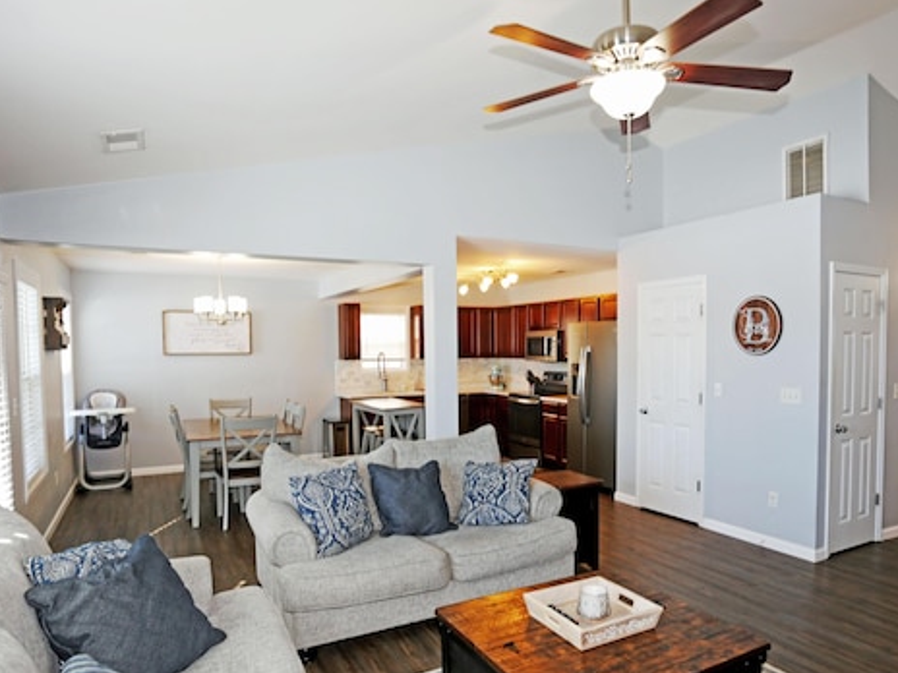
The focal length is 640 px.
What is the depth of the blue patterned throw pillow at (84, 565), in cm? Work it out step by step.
Edge pixels: (26, 574), (131, 546)
True size: about 35.9 cm
Apparent size = sqrt((131 - 26)^2 + (574 - 546)^2) = 109 px
Distance from the camera = focal length * true size / apparent size = 640 * 35.9 / 109 = 210.8 cm
